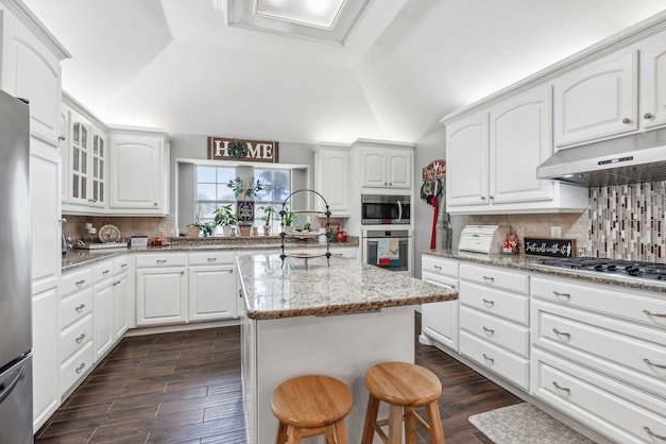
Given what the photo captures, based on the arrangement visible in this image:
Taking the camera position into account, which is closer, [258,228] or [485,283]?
[485,283]

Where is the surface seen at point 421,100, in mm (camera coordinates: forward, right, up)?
(3652, 1039, 1435)

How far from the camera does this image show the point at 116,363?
104 inches

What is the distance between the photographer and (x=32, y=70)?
166 cm

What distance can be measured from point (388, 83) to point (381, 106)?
1.51ft

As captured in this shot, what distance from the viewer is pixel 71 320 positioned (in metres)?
2.11

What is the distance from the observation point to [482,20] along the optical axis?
249 centimetres

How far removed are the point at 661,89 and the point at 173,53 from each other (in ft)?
13.0

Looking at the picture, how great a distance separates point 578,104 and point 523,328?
59.2 inches

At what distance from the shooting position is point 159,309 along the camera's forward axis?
3337mm

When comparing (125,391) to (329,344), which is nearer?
(329,344)

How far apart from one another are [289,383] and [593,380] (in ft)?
5.41

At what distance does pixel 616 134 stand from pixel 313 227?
3345 mm

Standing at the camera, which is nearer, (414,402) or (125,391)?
(414,402)

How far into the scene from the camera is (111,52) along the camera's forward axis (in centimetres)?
281

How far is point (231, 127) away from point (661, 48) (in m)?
4.01

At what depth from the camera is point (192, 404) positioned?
207 centimetres

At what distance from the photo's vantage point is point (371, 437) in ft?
4.12

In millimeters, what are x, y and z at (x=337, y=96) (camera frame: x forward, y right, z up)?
(4122, 56, 1675)

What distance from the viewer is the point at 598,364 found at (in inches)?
64.1

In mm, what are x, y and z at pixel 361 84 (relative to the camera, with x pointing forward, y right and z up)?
(4062, 375, 1804)

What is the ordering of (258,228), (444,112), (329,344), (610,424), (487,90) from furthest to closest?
1. (258,228)
2. (444,112)
3. (487,90)
4. (610,424)
5. (329,344)

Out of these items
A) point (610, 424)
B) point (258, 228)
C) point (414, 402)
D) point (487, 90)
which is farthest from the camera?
point (258, 228)
